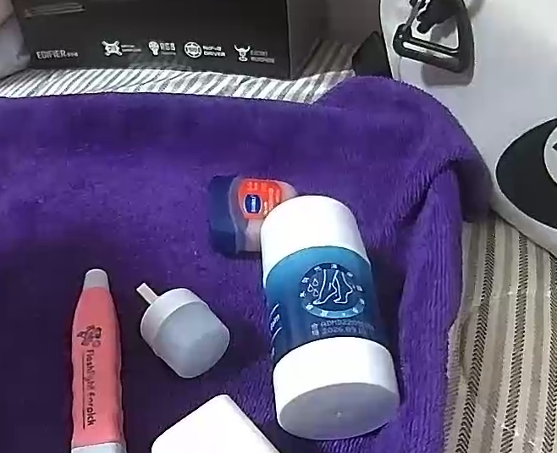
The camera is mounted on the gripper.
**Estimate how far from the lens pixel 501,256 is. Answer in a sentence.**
In this image, the depth of pixel 501,256 is roughly 21.7 cm.

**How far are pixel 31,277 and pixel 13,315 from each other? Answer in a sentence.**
The distance from pixel 31,277 to pixel 13,315 is 2.1 cm.

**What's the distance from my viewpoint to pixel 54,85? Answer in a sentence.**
The depth of pixel 54,85 is 35.7 cm.

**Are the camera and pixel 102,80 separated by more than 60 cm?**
No

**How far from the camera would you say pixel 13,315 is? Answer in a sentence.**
Seen from the camera, pixel 13,315 lies at a depth of 18.9 cm.

